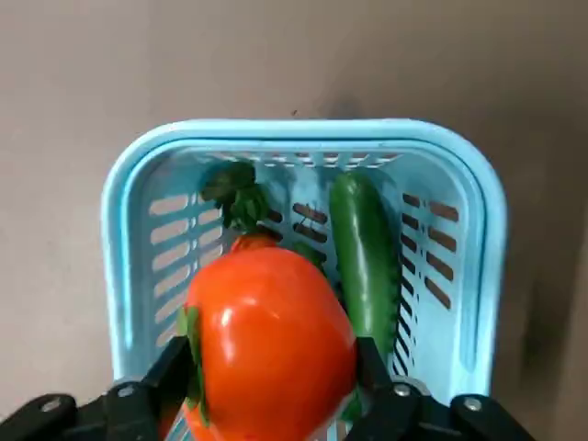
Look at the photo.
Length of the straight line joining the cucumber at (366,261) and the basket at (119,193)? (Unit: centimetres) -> It comes to 18.4cm.
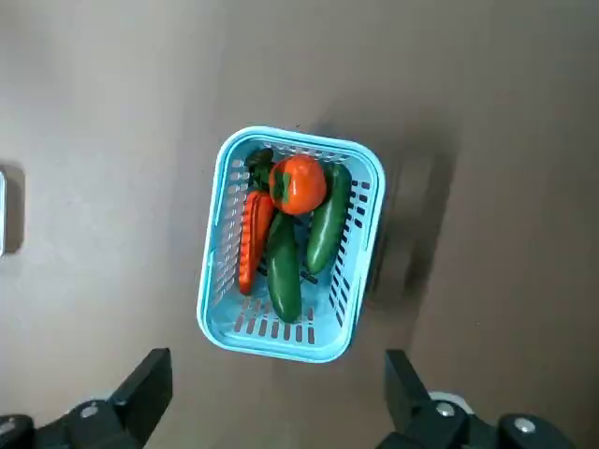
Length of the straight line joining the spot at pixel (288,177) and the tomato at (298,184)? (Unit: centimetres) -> It comes to 1.7cm.
